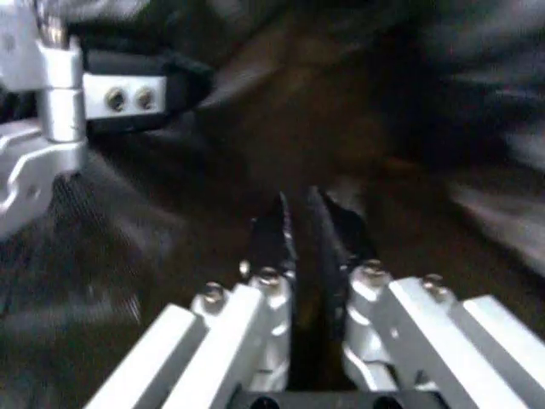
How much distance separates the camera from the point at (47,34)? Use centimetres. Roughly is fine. Close to 10 centimetres.
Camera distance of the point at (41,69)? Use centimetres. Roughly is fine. Close to 10 centimetres.
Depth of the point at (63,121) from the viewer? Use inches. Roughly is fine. I'd say 4 inches.
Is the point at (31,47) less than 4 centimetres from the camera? no
